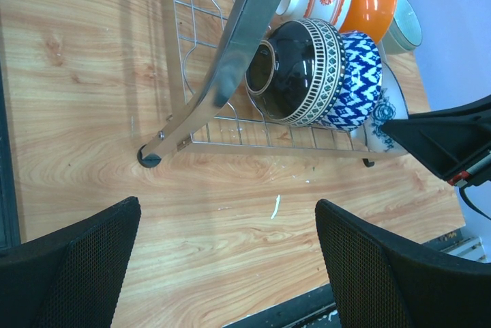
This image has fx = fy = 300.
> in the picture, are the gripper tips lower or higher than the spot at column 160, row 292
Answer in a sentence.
The gripper tips are higher in the picture.
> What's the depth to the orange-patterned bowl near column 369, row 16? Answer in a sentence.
The camera is 36.9 cm from the orange-patterned bowl near column 369, row 16.
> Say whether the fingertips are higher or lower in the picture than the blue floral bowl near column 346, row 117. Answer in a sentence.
In the picture, the fingertips appear lower than the blue floral bowl near column 346, row 117.
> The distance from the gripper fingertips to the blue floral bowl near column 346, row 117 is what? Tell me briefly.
Approximately 22.9 cm.
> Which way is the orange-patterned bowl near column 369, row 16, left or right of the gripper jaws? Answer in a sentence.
I'd say right.
